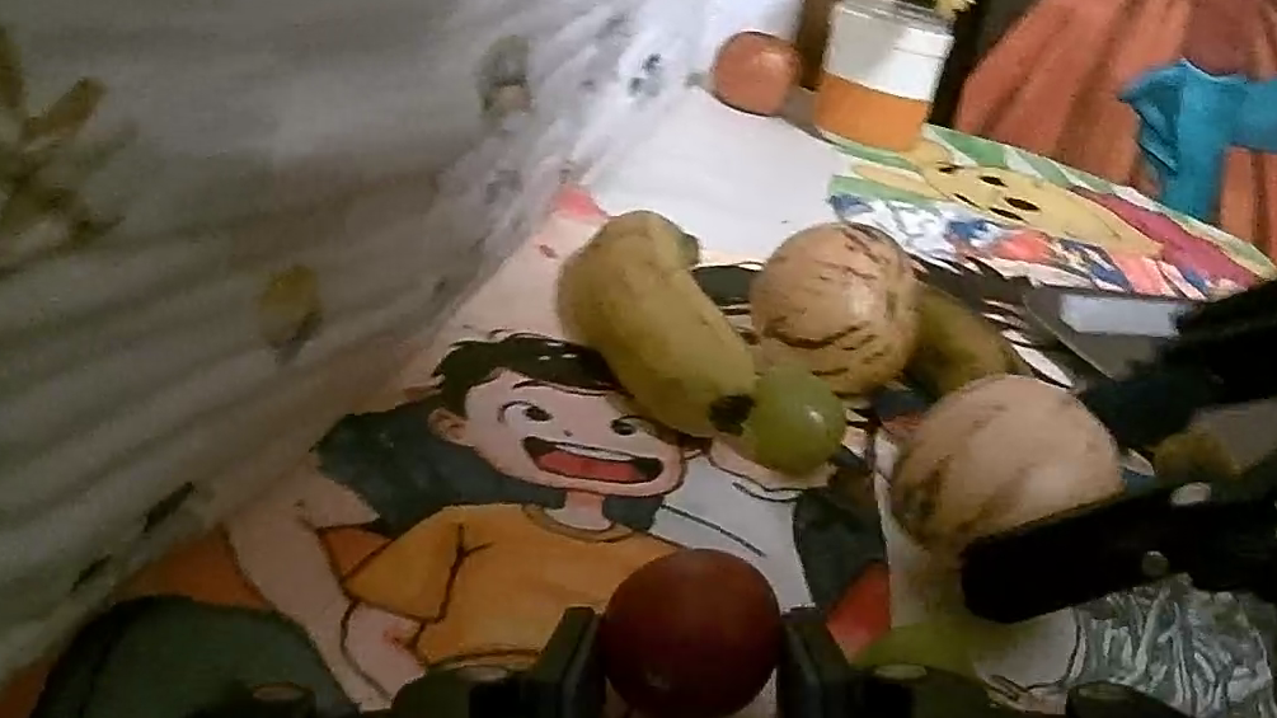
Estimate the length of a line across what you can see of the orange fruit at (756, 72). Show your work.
True size: about 6.1 cm
Edges: (713, 62), (797, 83)
Size in the image = sqrt((797 - 713)^2 + (83 - 62)^2) = 87 px
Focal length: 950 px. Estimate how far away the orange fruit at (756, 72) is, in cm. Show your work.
Distance = focal length * true size / size in the image = 950 * 6.1 / 87 = 66.6 cm
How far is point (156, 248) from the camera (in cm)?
10.1
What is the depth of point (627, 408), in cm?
25.8
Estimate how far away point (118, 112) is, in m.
0.087
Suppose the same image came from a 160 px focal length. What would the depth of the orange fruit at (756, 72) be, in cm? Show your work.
Distance = focal length * true size / size in the image = 160 * 6.1 / 87 = 11.2 cm
